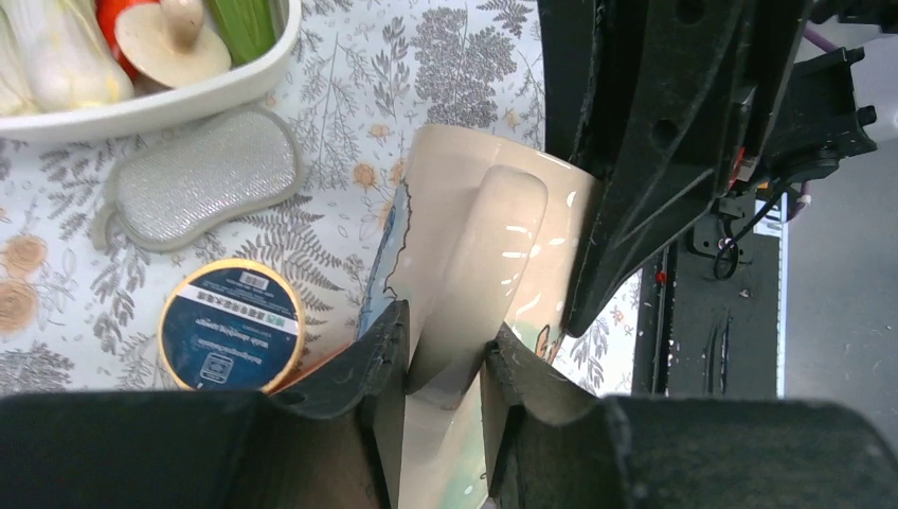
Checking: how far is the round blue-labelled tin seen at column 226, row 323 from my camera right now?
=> 0.334 metres
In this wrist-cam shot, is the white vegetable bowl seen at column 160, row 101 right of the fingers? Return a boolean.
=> false
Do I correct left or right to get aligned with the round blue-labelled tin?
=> left
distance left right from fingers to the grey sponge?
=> left by 0.200 metres
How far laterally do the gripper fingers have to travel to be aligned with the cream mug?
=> right by 0.008 metres
